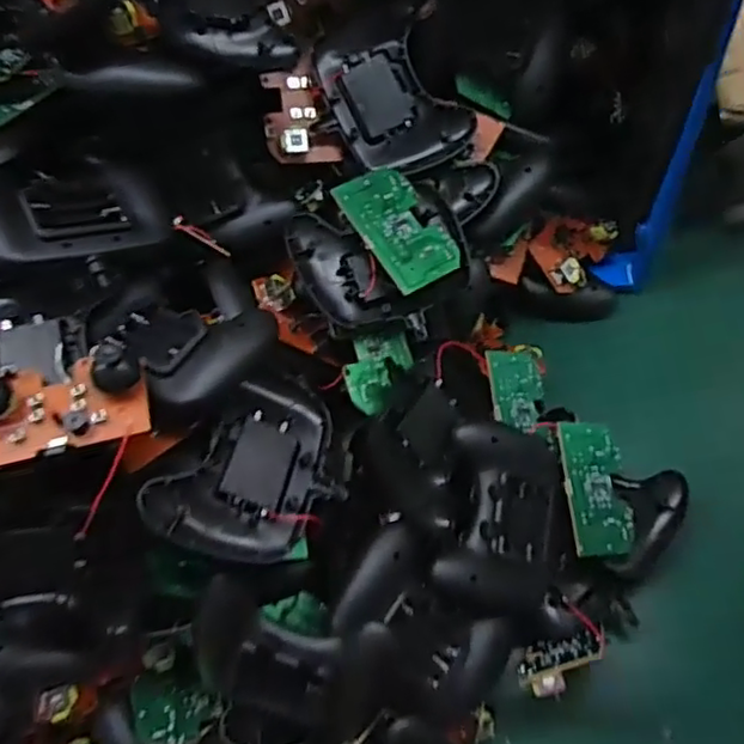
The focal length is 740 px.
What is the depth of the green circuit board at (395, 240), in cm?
51.1
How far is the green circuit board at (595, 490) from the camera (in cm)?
52.4
